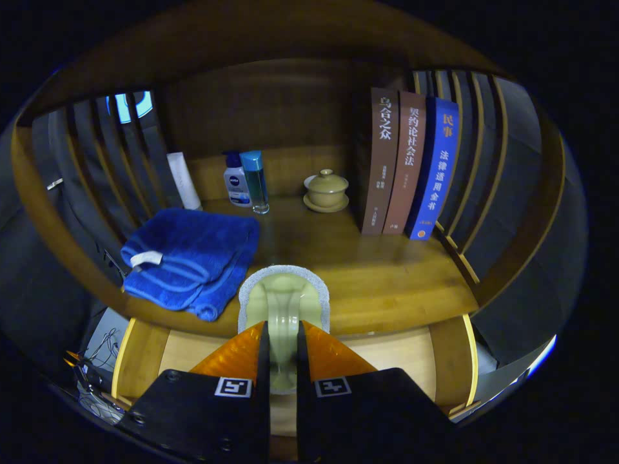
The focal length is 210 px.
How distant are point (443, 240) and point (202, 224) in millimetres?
394

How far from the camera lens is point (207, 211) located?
43.2 centimetres

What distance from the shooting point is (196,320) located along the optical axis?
21.3cm

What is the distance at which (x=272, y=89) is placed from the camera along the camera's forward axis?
1.002 feet

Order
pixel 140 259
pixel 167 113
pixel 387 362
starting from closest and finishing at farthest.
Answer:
pixel 140 259 → pixel 387 362 → pixel 167 113

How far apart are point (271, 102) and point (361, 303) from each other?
1.353 feet

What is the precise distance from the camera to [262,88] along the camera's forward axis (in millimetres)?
301

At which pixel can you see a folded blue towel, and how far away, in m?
(193, 254), 0.226 m

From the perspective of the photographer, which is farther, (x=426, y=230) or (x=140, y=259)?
(x=426, y=230)

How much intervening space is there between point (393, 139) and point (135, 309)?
1.485 feet

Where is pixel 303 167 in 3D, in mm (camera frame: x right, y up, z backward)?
(-10, 158, -430)

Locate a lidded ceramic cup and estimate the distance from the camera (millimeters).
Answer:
(327, 191), 362 millimeters

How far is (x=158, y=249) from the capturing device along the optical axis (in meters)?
0.236

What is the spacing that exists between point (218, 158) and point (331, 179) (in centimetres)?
24.7

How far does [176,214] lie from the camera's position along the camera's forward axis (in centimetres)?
29.1

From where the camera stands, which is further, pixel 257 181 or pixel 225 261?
pixel 257 181

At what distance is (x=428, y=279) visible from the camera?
26.2cm

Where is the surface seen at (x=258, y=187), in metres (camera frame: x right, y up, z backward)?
(-0.092, 0.094, -0.372)

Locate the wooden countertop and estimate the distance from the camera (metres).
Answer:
(382,283), 0.263 metres

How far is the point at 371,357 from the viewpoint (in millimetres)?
268
